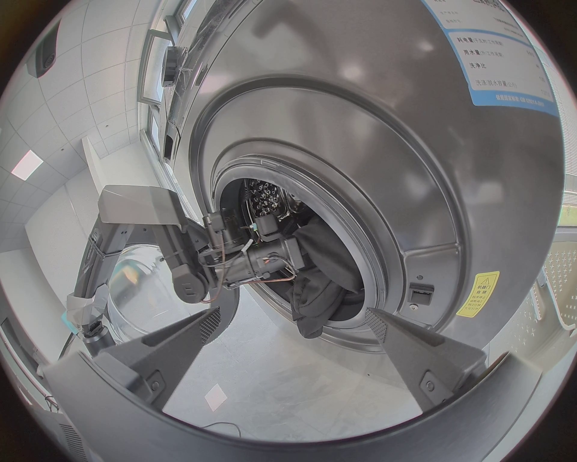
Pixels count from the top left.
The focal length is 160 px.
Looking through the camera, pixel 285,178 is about 5.0 in away.
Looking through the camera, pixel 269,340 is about 23.1 in away.
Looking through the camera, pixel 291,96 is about 3.2 in away.
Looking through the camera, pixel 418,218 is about 3.1 in away.
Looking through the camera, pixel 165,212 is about 7.5 in away.
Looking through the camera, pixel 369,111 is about 2.5 in away.
